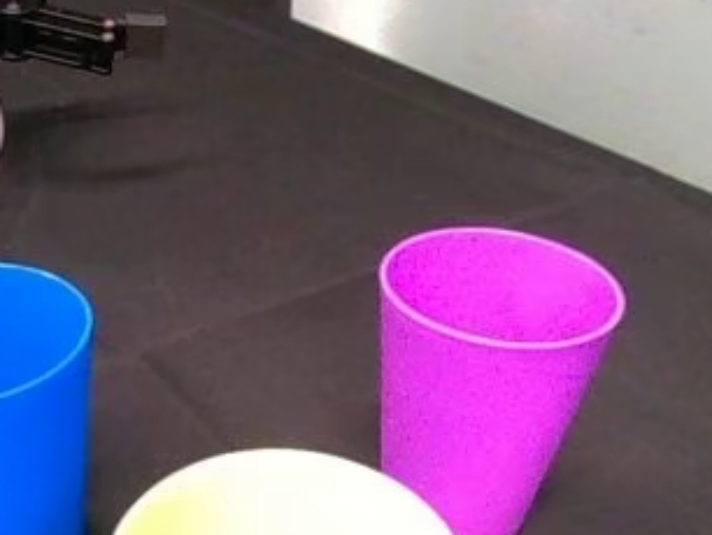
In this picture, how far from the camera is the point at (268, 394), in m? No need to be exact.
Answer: around 0.33 meters
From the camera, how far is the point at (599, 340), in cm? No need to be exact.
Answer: around 23 centimeters
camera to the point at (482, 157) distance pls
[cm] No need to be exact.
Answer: around 55 centimeters
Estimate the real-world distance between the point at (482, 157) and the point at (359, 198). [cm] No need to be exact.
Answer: around 10 centimeters
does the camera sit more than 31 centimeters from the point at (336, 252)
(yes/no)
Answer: yes
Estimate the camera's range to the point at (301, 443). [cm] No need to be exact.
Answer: around 31 centimeters
